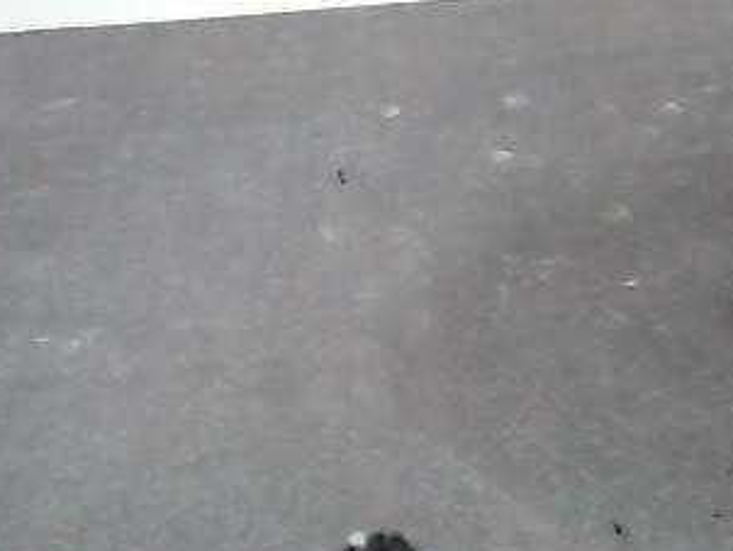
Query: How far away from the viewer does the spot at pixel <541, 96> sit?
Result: The camera is 58.9 centimetres from the spot at pixel <541, 96>.
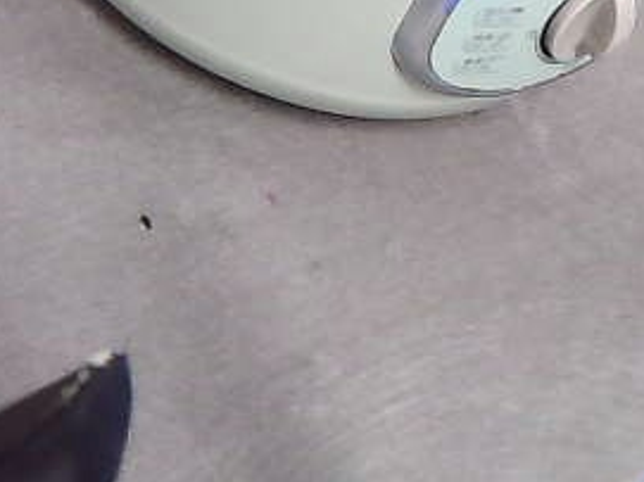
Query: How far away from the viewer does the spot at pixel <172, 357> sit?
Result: The camera is 34.9 centimetres from the spot at pixel <172, 357>.
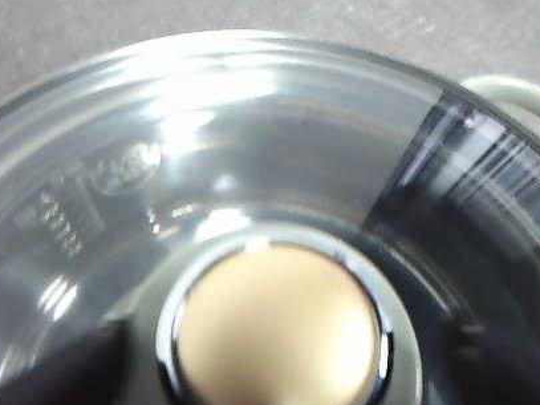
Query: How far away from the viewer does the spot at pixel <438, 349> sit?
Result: The camera is 19.6 centimetres from the spot at pixel <438, 349>.
